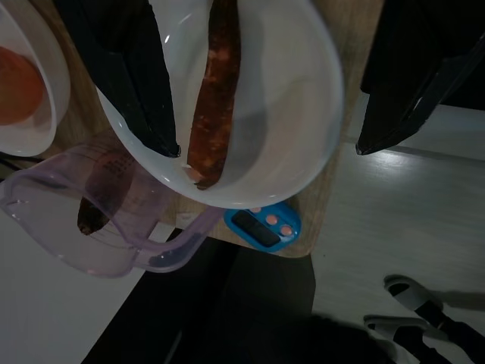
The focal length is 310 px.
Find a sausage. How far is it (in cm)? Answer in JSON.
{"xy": [213, 117], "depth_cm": 20.4}
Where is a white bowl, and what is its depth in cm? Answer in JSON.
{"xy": [289, 108], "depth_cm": 22.3}
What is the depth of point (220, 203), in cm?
25.0
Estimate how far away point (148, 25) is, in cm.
7.4
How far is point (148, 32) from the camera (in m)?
0.075
